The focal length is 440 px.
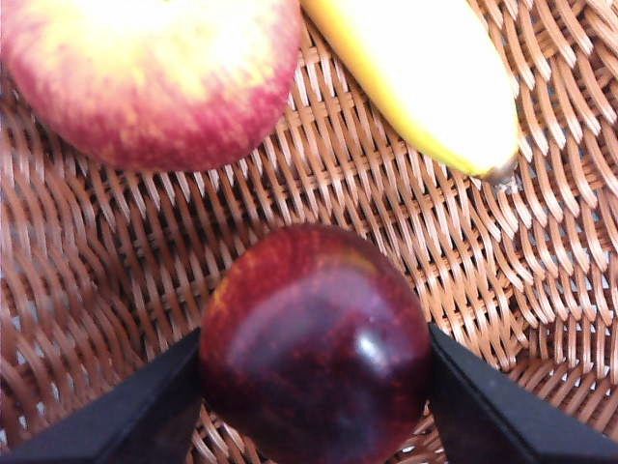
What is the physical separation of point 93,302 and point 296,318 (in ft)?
0.247

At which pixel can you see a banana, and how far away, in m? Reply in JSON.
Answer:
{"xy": [415, 78], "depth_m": 0.124}

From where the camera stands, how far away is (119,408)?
8.1 cm

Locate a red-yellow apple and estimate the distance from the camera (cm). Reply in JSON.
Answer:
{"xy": [146, 78], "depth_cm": 8.8}

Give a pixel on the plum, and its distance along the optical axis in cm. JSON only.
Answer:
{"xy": [314, 349], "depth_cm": 9.3}

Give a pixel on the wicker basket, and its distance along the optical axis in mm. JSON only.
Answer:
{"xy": [386, 222], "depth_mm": 160}

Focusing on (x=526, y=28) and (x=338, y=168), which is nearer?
(x=526, y=28)

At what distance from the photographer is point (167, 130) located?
0.095m

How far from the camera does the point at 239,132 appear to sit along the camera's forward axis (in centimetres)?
10.5

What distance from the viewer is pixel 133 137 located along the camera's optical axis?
95mm

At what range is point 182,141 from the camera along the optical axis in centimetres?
9.8

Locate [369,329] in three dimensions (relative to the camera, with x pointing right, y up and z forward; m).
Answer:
(0.012, -0.021, 0.095)

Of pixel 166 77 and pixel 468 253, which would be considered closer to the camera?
pixel 166 77

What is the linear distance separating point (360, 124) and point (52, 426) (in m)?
0.129

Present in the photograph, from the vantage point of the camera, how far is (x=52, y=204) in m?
0.131

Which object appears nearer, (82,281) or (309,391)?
(309,391)

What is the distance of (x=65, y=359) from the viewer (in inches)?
4.68

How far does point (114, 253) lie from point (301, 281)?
79mm

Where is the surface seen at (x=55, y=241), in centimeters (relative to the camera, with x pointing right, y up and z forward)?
(-7.6, -0.2, 12.8)

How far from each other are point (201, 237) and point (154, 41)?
0.078 meters

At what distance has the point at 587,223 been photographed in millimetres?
136
